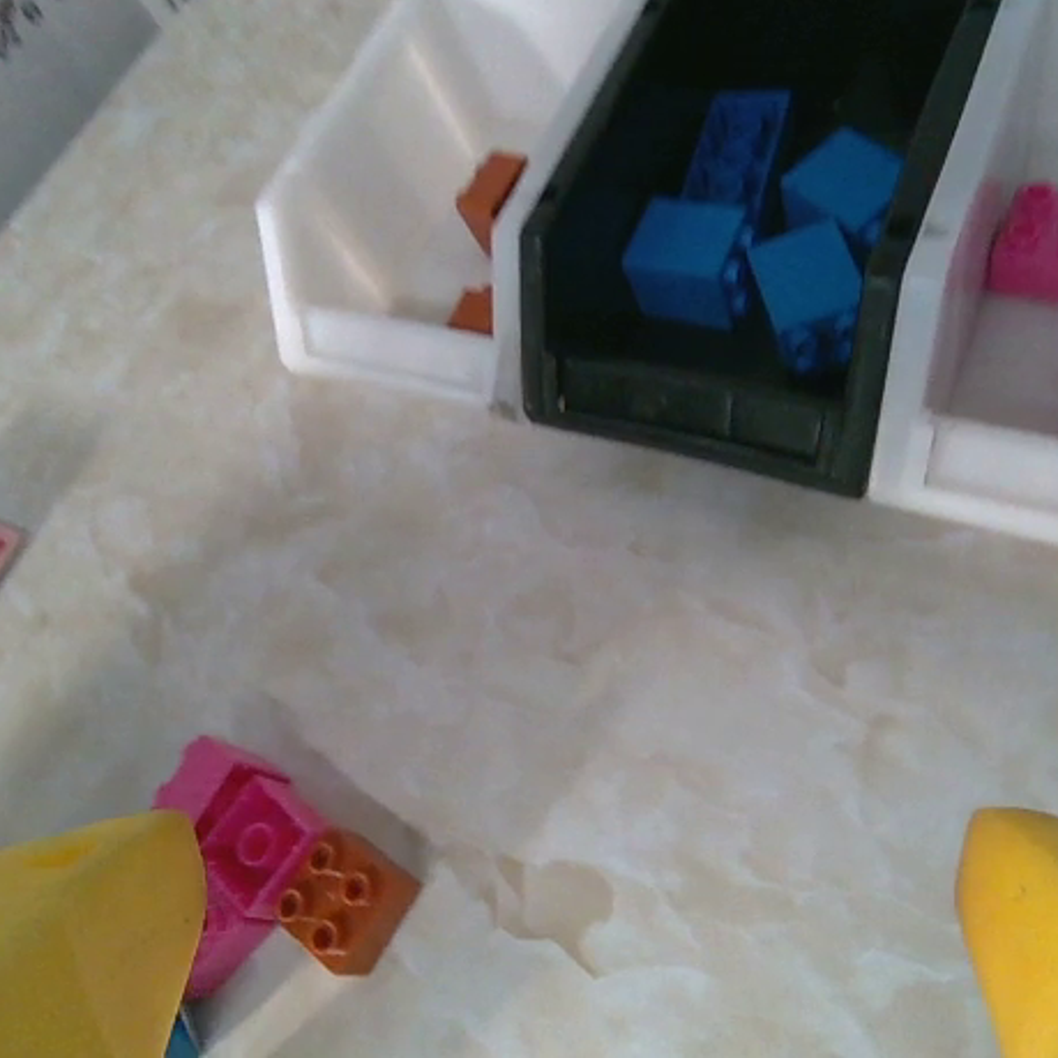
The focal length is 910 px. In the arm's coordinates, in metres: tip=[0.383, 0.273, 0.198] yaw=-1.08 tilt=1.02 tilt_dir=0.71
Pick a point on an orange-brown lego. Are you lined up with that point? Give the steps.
Orange-brown lego: at (349, 897)
Where the gripper would land if lowered vertically: (809, 968)
Gap right in the picture ~ -0.131 m
Gap up in the picture ~ 0.021 m
Picture right, in the arm's axes = (cos(yaw), sin(yaw)) = (cos(-1.08), sin(-1.08)) = (0.471, -0.882)
Picture up, in the arm's axes = (-sin(yaw), cos(yaw)) = (0.882, 0.471)
Move = gap right * picture right + gap up * picture up = -0.131 * (0.471, -0.882) + 0.021 * (0.882, 0.471) = (-0.043, 0.125) m
New position = tip + move = (0.383, 0.273) + (-0.043, 0.125) = (0.340, 0.398) m
Distance to move = sqrt((-0.043)**2 + 0.125**2) = 0.132 m
Lined up (within 0.02 m)? 0.132 >= 0.02, so no
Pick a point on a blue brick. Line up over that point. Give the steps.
Blue brick: at (685, 250)
Where the gripper would land if lowered vertically: (809, 968)
Gap right in the picture ~ -0.008 m
Gap up in the picture ~ 0.227 m
Picture right, in the arm's axes = (cos(yaw), sin(yaw)) = (cos(-1.08), sin(-1.08)) = (0.471, -0.882)
Picture up, in the arm's axes = (-sin(yaw), cos(yaw)) = (0.882, 0.471)
Move = gap right * picture right + gap up * picture up = -0.008 * (0.471, -0.882) + 0.227 * (0.882, 0.471) = (0.196, 0.114) m
New position = tip + move = (0.383, 0.273) + (0.196, 0.114) = (0.579, 0.387) m
Distance to move = sqrt(0.196**2 + 0.114**2) = 0.227 m
Lined up to begin with (within 0.02 m)? 0.227 >= 0.02, so no
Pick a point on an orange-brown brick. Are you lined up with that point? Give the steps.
Orange-brown brick: at (471, 321)
Where the gripper would land if lowered vertically: (809, 968)
Gap right in the picture ~ -0.092 m
Gap up in the picture ~ 0.221 m
Picture right, in the arm's axes = (cos(yaw), sin(yaw)) = (cos(-1.08), sin(-1.08)) = (0.471, -0.882)
Picture up, in the arm's axes = (-sin(yaw), cos(yaw)) = (0.882, 0.471)
Move = gap right * picture right + gap up * picture up = -0.092 * (0.471, -0.882) + 0.221 * (0.882, 0.471) = (0.152, 0.185) m
New position = tip + move = (0.383, 0.273) + (0.152, 0.185) = (0.535, 0.458) m
Distance to move = sqrt(0.152**2 + 0.185**2) = 0.239 m
Lined up (within 0.02 m)? 0.239 >= 0.02, so no
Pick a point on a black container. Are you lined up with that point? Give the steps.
Black container: at (870, 38)
Where the gripper would land if lowered vertically: (809, 968)
Gap right in the picture ~ 0.068 m
Gap up in the picture ~ 0.293 m
Picture right, in the arm's axes = (cos(yaw), sin(yaw)) = (cos(-1.08), sin(-1.08)) = (0.471, -0.882)
Picture up, in the arm's axes = (-sin(yaw), cos(yaw)) = (0.882, 0.471)
Move = gap right * picture right + gap up * picture up = 0.068 * (0.471, -0.882) + 0.293 * (0.882, 0.471) = (0.290, 0.078) m
New position = tip + move = (0.383, 0.273) + (0.290, 0.078) = (0.673, 0.351) m
Distance to move = sqrt(0.290**2 + 0.078**2) = 0.300 m
Lined up (within 0.02 m)? 0.300 >= 0.02, so no
